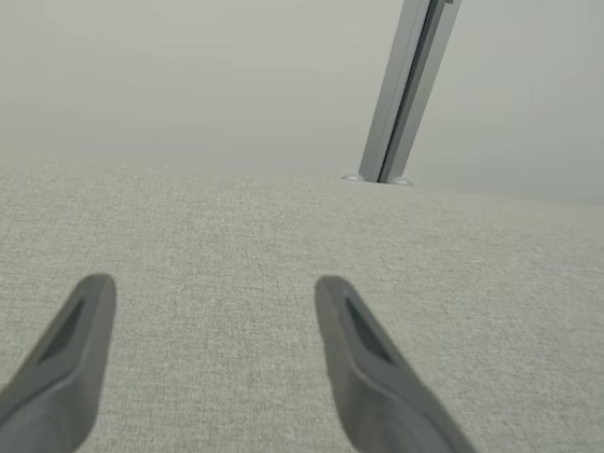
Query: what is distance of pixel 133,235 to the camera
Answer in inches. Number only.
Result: 12
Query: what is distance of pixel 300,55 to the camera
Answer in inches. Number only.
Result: 26
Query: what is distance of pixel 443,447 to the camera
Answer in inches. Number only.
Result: 3
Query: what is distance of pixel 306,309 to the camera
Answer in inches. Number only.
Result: 11
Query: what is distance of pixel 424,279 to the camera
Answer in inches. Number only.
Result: 12
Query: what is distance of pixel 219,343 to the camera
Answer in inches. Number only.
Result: 9
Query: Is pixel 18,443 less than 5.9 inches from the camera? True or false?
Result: True
